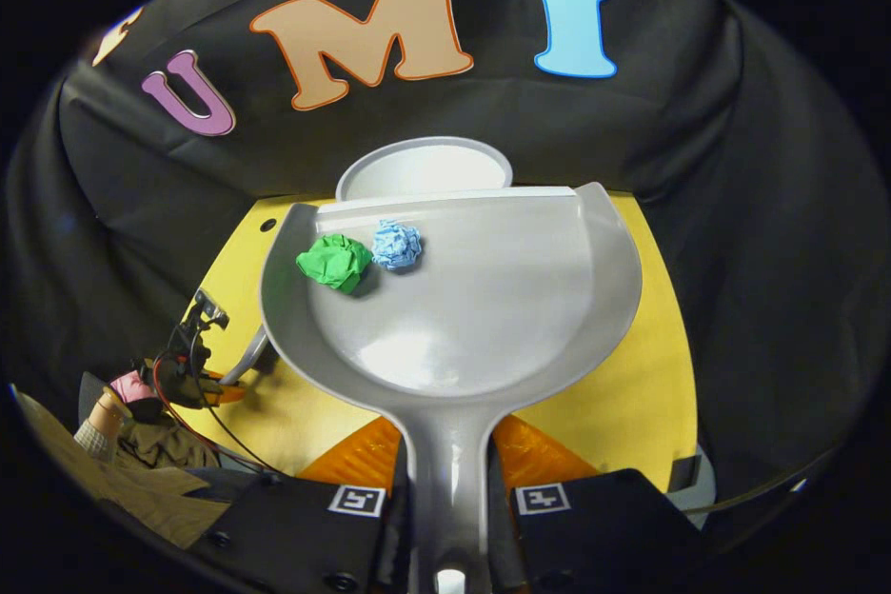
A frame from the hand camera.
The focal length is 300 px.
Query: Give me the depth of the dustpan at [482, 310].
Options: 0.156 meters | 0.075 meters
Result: 0.156 meters
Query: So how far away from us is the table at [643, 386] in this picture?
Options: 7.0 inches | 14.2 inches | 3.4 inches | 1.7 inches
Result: 14.2 inches
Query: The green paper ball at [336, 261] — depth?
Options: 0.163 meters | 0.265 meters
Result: 0.163 meters
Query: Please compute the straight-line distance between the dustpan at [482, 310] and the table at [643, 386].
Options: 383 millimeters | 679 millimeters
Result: 383 millimeters
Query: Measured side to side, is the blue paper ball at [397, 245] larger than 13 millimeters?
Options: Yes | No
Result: Yes
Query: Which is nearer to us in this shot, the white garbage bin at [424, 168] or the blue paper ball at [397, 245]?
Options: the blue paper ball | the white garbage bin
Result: the blue paper ball
